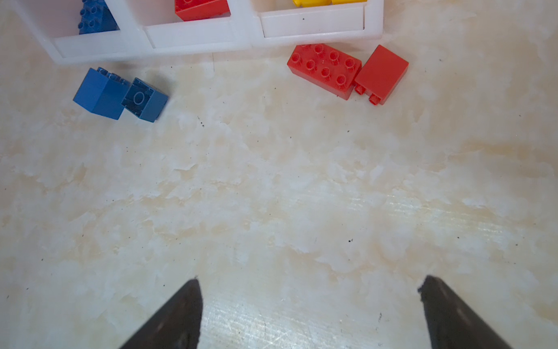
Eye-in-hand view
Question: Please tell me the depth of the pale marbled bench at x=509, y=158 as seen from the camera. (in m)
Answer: 0.202

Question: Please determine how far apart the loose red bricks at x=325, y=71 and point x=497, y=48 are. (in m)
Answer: 0.151

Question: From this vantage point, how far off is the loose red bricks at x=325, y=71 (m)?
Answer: 0.238

